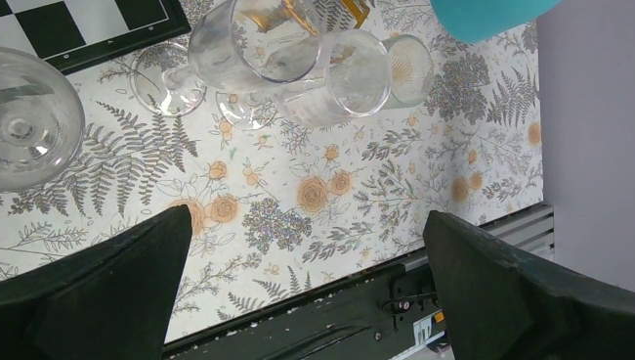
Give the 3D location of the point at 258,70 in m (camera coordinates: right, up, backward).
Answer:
(-0.031, 0.056, -0.215)

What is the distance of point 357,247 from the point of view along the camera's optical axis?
0.525 m

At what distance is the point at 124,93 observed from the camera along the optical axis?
364mm

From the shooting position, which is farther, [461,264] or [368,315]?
[368,315]

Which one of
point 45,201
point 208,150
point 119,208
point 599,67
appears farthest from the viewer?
point 599,67

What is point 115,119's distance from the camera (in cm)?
36.2

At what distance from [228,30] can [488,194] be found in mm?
572

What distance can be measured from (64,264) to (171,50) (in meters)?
0.332

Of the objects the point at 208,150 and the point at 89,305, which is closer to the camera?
the point at 89,305

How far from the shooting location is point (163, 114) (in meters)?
0.384

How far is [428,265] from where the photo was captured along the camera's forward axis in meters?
0.589

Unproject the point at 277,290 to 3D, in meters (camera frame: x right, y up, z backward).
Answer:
(-0.044, -0.121, -0.465)

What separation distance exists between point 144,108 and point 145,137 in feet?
0.086

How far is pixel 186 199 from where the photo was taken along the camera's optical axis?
402 mm

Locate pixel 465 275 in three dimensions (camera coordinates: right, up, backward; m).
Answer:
(0.040, -0.026, -0.115)

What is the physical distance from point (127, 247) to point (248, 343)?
381 mm

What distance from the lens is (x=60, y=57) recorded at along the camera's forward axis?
1.042 feet

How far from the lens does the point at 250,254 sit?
444 millimetres

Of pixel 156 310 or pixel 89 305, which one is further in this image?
pixel 156 310

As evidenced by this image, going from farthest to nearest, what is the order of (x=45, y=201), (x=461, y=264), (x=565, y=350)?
(x=45, y=201), (x=461, y=264), (x=565, y=350)

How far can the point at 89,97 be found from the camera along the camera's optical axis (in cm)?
35.0

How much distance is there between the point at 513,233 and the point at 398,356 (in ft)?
0.988

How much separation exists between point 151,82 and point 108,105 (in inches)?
1.66
